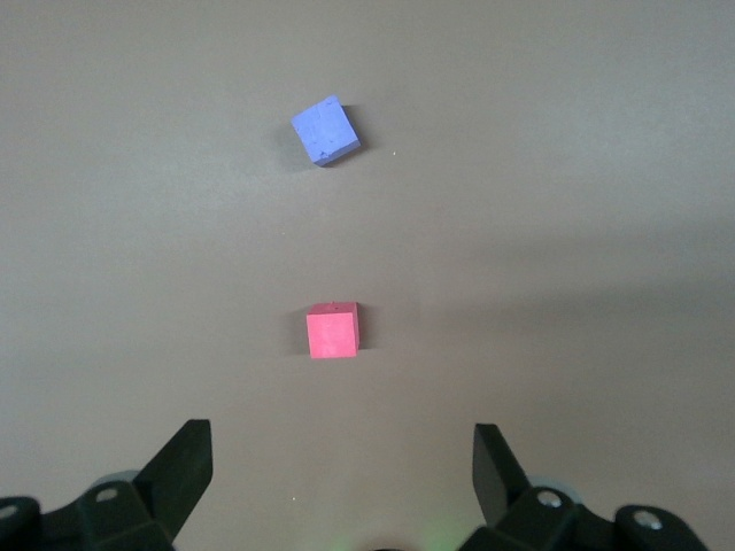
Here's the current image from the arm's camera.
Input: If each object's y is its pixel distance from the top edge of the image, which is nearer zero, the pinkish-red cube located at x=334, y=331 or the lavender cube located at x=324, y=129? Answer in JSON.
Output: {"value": "the lavender cube"}
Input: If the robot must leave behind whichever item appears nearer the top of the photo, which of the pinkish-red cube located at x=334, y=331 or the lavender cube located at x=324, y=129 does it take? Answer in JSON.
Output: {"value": "the pinkish-red cube"}
